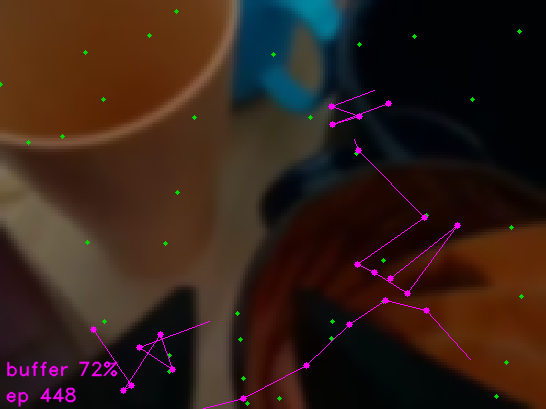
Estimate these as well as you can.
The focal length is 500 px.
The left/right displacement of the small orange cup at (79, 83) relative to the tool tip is five centimetres to the left.
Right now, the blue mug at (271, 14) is thirteen centimetres from the gripper tips.
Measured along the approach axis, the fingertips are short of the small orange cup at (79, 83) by eight centimetres.
